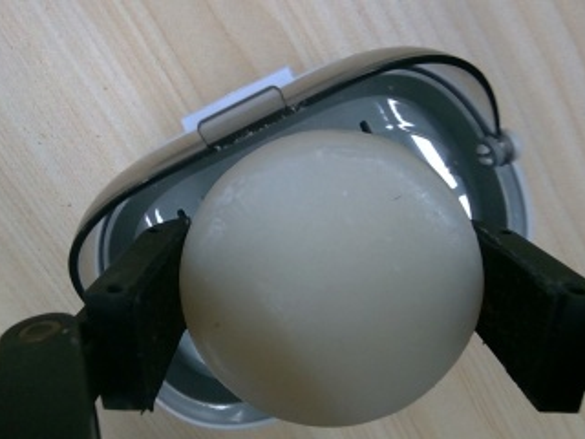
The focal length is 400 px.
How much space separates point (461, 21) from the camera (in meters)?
0.15

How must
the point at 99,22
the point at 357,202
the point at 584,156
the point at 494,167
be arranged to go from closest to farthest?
the point at 357,202 → the point at 494,167 → the point at 99,22 → the point at 584,156

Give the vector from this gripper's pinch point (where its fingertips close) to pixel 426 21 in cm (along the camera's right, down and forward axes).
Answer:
(4.2, -8.1, 3.6)

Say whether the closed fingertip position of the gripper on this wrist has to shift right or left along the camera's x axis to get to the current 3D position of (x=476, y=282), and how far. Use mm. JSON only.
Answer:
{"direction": "right", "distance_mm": 30}

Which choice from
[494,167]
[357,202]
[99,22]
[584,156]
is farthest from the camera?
[584,156]

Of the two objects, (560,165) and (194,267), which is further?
(560,165)

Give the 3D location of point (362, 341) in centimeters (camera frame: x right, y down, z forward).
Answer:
(1.4, 2.4, 7.9)

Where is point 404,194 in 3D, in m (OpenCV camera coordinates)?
(0.021, -0.005, 0.075)

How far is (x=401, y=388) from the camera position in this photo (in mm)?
81

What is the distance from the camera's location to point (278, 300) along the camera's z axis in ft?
0.26

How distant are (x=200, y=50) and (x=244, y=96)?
23 mm

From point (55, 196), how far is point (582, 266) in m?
0.22

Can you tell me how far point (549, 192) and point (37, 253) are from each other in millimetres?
210

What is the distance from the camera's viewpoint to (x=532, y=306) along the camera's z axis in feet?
0.24

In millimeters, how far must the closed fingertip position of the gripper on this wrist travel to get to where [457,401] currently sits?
124

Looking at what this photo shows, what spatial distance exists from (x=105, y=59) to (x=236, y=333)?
0.391 ft

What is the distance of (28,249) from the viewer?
157 mm

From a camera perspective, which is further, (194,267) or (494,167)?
(494,167)

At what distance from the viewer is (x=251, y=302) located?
0.08 m

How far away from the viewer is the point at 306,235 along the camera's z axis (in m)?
0.07

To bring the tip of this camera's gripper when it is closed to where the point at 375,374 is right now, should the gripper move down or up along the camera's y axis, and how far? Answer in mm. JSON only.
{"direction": "down", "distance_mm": 25}

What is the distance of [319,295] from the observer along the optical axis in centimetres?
7.7

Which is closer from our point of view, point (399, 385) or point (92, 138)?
point (399, 385)

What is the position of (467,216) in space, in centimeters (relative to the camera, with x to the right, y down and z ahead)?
(3.5, -0.1, 8.1)

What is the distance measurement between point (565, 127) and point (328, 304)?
0.14 m

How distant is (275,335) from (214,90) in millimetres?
104

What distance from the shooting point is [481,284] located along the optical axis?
0.08m
